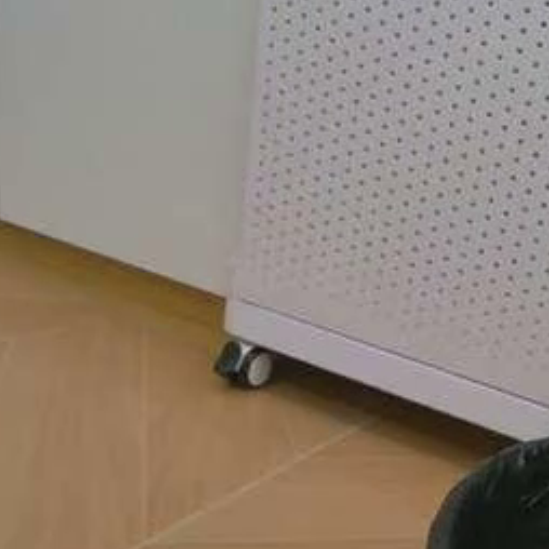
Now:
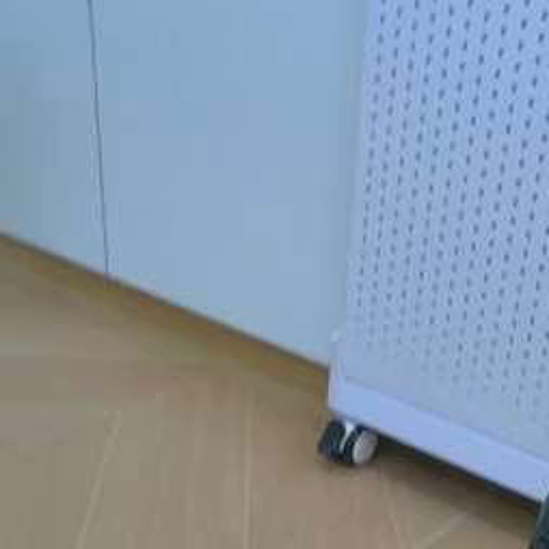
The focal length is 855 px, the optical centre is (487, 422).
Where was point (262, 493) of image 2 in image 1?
[160, 407]
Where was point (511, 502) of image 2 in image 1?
[400, 418]
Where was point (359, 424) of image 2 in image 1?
[255, 345]
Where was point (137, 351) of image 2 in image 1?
[31, 292]
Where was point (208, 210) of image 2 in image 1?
[108, 148]
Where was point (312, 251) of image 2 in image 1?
[210, 184]
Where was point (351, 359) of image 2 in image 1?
[247, 281]
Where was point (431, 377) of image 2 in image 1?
[324, 294]
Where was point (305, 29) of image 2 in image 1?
out of view
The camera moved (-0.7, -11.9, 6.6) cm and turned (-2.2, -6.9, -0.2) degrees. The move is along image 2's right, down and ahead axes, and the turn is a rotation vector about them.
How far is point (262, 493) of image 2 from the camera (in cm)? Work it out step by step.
Match in image 1: (160, 407)
Lens distortion: small
Without the rotation = (160, 407) rotated by (2.2, 6.9, 0.2) degrees = (273, 374)
Shift in y = 374 - 493 = -119 px
Pixels from centre = 374 - 422 = -48 px
Depth = (focal length * move down - pixels from centre * move ahead) / shift = (855 * (-11.9) - (-48) * 6.6) / (-119) = (-10174.5 - (-316.8)) / (-119) = -9857.7 / (-119) = 82.8 cm
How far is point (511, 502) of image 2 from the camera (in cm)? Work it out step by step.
Match in image 1: (400, 418)
Lens distortion: small
Without the rotation = (400, 418) rotated by (2.2, 6.9, 0.2) degrees = (503, 385)
Shift in y = 385 - 502 = -117 px
Pixels from centre = 385 - 422 = -37 px
Depth = (focal length * move down - pixels from centre * move ahead) / shift = (855 * (-11.9) - (-37) * 6.6) / (-117) = (-10174.5 - (-244.2)) / (-117) = -9930.3 / (-117) = 84.9 cm
